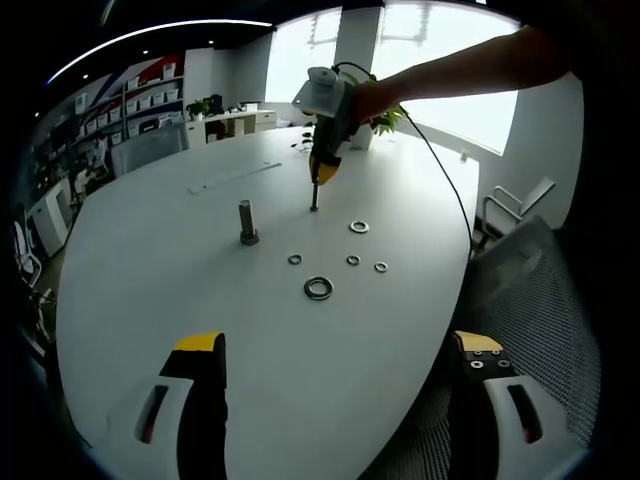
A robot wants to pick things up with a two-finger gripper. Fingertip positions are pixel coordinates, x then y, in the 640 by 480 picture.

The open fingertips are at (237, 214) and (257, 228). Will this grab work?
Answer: Yes

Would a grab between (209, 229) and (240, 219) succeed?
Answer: No

